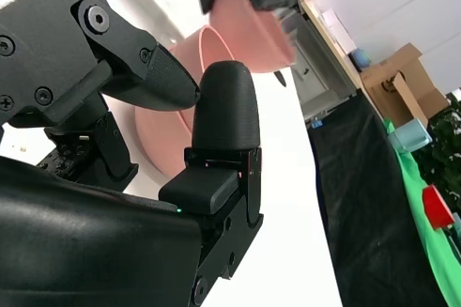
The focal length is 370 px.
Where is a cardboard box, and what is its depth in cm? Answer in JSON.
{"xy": [399, 85], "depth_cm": 186.5}
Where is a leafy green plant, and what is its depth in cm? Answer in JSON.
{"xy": [453, 164], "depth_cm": 347.1}
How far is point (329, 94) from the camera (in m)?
2.012
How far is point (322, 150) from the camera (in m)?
1.043
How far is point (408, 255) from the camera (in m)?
0.739
